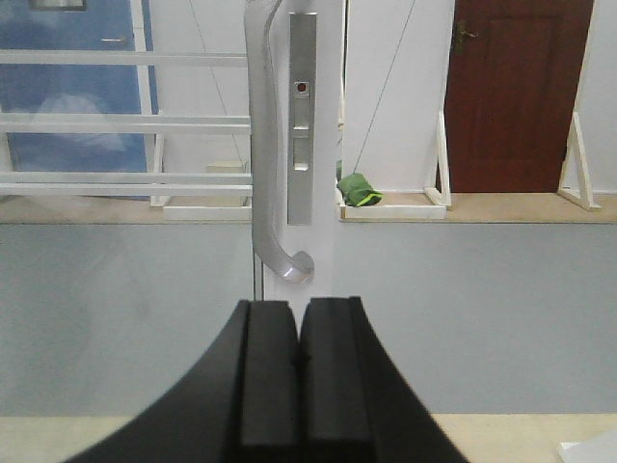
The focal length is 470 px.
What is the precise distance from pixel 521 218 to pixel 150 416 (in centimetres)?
296.3

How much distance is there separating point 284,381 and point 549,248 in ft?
8.560

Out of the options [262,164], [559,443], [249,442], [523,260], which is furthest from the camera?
[523,260]

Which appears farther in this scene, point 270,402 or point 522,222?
point 522,222

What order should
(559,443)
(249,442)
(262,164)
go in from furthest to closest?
(559,443)
(262,164)
(249,442)

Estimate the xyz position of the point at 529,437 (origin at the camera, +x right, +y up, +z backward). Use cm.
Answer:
(60.1, -58.6, -124.9)

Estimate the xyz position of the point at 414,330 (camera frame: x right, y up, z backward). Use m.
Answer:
(0.419, -0.429, -1.724)

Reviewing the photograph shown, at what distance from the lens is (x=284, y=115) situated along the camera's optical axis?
0.490 metres

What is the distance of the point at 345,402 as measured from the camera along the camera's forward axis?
0.260 feet

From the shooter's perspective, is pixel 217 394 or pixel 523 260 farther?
pixel 523 260

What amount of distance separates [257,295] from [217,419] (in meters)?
0.540

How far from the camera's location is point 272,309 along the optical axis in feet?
0.359

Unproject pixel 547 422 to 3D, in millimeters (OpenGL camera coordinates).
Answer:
(673, -571, -1300)

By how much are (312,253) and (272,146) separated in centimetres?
13.2

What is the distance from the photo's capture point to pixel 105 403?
1387 mm

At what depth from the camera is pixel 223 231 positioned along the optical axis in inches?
22.18

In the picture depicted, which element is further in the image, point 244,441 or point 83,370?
point 83,370

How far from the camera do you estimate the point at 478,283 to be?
2046 mm

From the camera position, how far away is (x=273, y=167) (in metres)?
0.482

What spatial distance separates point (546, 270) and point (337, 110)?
201.1 cm

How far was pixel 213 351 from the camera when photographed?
0.310 feet

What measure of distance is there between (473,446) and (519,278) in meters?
1.054

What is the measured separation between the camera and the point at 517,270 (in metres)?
2.152
